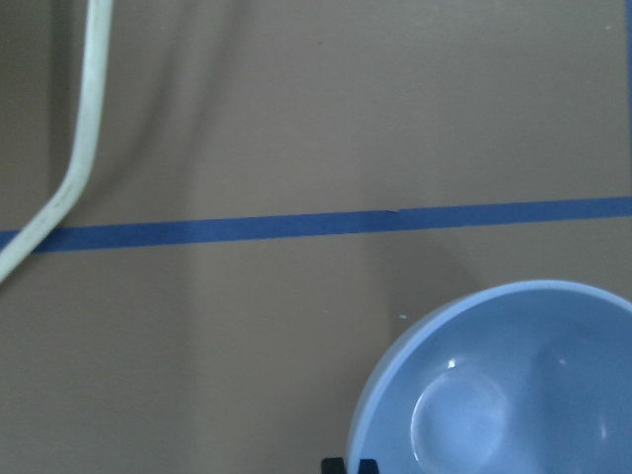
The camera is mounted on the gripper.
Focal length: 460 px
Checking: how far is the spot at [601, 371] from my camera right now in inches? Tell me briefly.

Along the camera's viewing axis, the spot at [601, 371] is 7.6 inches out.

Say the depth of the spot at [247, 385]. (in inches) Tell me briefly.

Along the camera's viewing axis, the spot at [247, 385] is 8.0 inches out.

Less than 3.8 inches between the lens and the spot at [89, 270]? Yes or no?

No

At what distance from the camera does the spot at [220, 109] appear in inches? Tell me briefly.

In this image, the depth of the spot at [220, 109] is roughly 8.0 inches.

Find the depth of the spot at [461, 364]. (in inches) Tell me briefly.

The camera sees the spot at [461, 364] at a depth of 8.1 inches.

Depth estimate for the spot at [306, 86], please. (in inches) Tell me briefly.

Along the camera's viewing axis, the spot at [306, 86] is 8.2 inches out.

What's the camera depth reading for the spot at [458, 65] in inches? Tell me briefly.

The spot at [458, 65] appears at a camera distance of 8.7 inches.

